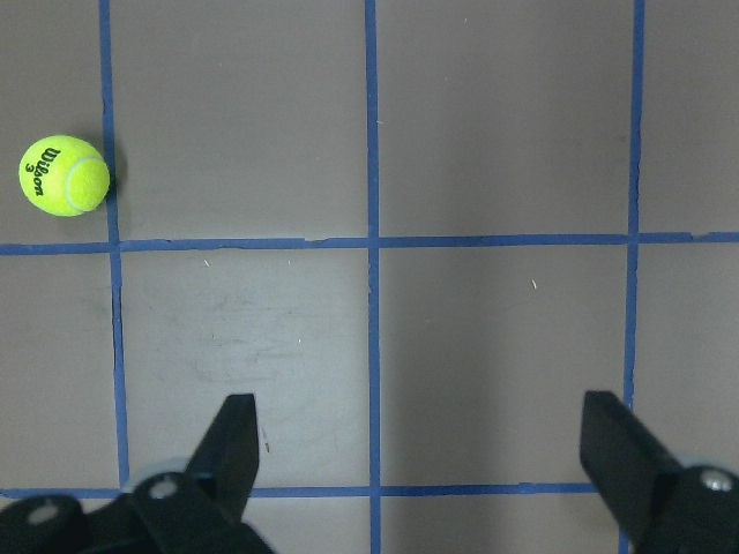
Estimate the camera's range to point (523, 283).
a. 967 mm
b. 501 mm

b

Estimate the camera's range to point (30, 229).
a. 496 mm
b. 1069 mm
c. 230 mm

a

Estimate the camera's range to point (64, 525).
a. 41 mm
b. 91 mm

b

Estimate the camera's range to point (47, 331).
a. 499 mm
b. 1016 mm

a

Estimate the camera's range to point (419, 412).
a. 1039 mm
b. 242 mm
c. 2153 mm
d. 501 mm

d

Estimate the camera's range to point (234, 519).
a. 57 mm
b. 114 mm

b

